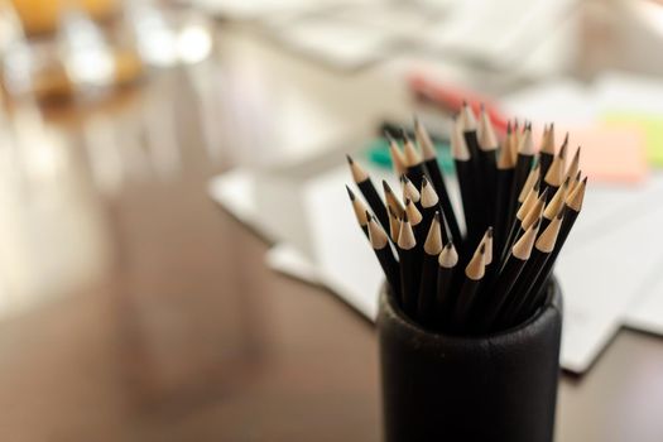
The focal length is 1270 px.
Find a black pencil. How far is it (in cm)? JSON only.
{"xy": [561, 240], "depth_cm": 58.5}
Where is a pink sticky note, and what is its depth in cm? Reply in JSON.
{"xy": [606, 152], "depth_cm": 90.5}
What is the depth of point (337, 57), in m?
1.193
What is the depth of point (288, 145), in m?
1.018
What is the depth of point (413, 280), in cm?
59.7
